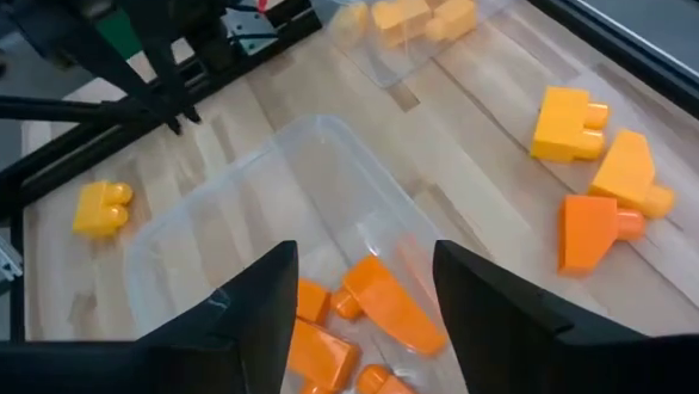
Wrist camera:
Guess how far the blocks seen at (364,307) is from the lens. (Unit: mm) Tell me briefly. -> Looking through the camera, the blocks seen at (364,307) is about 330 millimeters away.
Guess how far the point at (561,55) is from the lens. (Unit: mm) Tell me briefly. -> Looking through the camera, the point at (561,55) is about 430 millimeters away.
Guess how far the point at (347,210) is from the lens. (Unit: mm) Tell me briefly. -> Looking through the camera, the point at (347,210) is about 412 millimeters away.
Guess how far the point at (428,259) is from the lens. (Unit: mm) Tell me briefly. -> Looking through the camera, the point at (428,259) is about 368 millimeters away.
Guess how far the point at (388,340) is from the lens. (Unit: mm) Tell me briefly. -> Looking through the camera, the point at (388,340) is about 344 millimeters away.
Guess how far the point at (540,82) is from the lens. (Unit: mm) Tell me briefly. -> Looking through the camera, the point at (540,82) is about 421 millimeters away.
